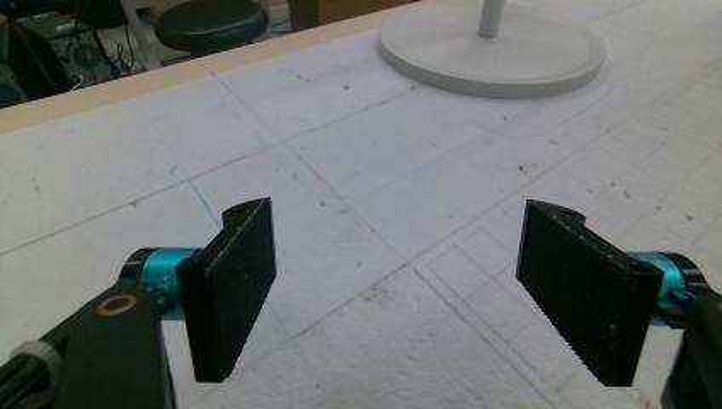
Input: Estimate how far from the lens the spot at pixel [511, 254] is. (Unit: inches) No need to be exact.
Output: Approximately 7 inches.
Input: Estimate how far from the lens the spot at pixel [419, 215] is. (Unit: inches) No need to be exact.
Output: Approximately 8 inches.
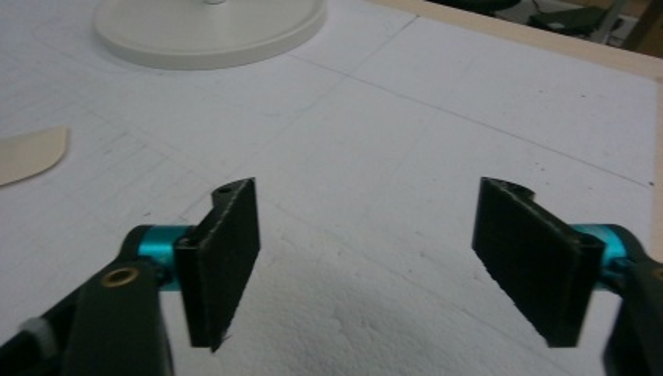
Input: Estimate how far from the lens the spot at pixel [205, 38] is. (Unit: inches) No need to be exact.
Output: Approximately 10 inches.
Input: Estimate how far from the lens the spot at pixel [177, 254] is. (Unit: inches) No need to be exact.
Output: Approximately 3 inches.
